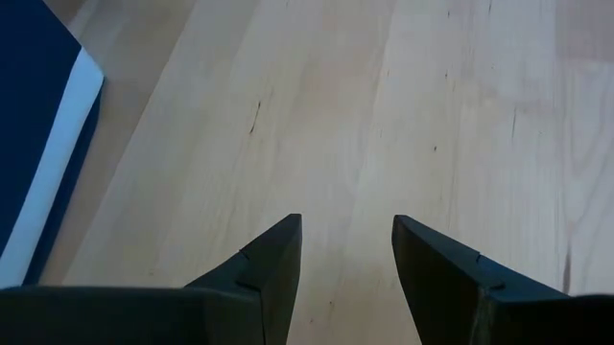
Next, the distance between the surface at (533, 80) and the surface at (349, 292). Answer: 16.0 cm
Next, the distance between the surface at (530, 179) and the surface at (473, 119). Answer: 4.3 cm
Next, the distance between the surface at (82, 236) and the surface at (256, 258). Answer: 15.3 cm
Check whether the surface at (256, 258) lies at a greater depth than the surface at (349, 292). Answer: no
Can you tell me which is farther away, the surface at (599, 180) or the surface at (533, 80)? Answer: the surface at (533, 80)
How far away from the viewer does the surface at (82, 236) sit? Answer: 17.2 cm
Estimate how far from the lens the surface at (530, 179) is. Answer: 15.8 cm
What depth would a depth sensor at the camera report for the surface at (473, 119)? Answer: 17.3 cm
